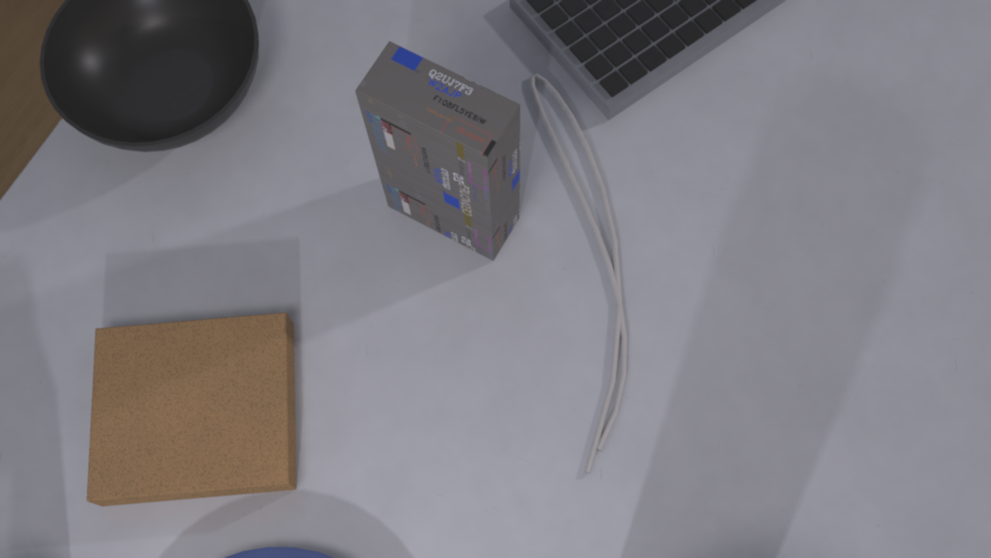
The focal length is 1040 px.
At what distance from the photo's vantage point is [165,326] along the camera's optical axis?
0.731 metres

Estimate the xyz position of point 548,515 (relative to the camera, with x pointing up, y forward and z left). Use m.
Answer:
(-0.162, 0.709, -0.036)

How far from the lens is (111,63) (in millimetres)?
826

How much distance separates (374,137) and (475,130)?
0.092 meters

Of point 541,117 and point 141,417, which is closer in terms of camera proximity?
point 141,417

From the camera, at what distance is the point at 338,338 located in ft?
2.477

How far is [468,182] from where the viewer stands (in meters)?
0.660

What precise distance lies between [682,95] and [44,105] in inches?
48.55

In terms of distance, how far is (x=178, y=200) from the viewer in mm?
795

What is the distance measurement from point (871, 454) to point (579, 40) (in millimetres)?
379

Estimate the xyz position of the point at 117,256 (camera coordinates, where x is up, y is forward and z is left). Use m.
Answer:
(0.017, 0.780, 0.284)

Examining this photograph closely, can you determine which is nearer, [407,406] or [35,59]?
[407,406]

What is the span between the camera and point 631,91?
2.637 ft

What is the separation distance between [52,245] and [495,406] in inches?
14.11

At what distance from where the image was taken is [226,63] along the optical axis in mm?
827

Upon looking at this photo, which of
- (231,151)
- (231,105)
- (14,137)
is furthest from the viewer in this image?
(14,137)

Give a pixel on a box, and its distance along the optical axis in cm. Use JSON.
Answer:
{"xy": [192, 410], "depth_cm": 71.0}

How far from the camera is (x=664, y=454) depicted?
72.2 centimetres
